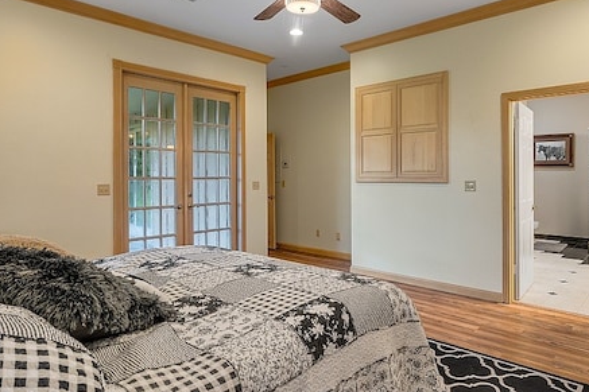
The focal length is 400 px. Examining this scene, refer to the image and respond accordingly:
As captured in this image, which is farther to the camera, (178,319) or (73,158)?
(73,158)

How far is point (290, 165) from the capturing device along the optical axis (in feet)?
21.8

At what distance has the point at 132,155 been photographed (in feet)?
13.9

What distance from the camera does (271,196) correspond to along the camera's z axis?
22.5ft

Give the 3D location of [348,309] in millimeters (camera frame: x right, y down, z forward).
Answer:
(206, 418, 1494)

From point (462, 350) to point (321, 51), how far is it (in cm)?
382

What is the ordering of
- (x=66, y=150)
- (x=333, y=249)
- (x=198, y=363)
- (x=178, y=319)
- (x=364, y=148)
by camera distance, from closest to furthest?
(x=198, y=363) → (x=178, y=319) → (x=66, y=150) → (x=364, y=148) → (x=333, y=249)

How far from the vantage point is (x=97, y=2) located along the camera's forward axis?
12.0 ft

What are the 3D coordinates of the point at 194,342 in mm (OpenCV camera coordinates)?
(-279, 417, 1196)

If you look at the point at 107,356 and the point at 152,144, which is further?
the point at 152,144

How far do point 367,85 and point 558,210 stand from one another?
482 centimetres

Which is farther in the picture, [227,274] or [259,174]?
[259,174]

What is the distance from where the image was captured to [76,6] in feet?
12.0

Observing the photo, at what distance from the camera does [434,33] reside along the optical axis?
397cm

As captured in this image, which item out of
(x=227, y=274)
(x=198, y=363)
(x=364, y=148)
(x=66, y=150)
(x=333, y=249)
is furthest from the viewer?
(x=333, y=249)

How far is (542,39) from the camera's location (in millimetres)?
3251

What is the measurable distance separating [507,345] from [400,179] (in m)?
2.02

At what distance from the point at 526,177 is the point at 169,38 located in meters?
4.03

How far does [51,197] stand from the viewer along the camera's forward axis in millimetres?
3676

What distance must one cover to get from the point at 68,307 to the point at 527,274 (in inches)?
163

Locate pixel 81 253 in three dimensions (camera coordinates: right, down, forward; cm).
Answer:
(-192, 52, 386)

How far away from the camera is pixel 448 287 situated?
4027 millimetres

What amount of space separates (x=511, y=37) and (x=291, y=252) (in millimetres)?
4402
